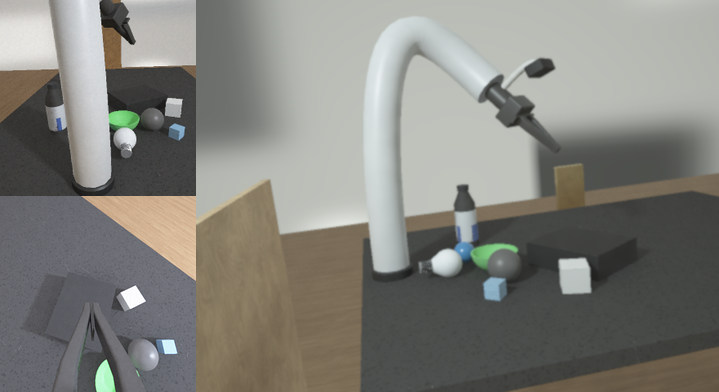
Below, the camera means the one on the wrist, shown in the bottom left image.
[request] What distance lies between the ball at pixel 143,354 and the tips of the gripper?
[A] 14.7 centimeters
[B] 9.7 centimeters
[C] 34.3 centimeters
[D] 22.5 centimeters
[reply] D
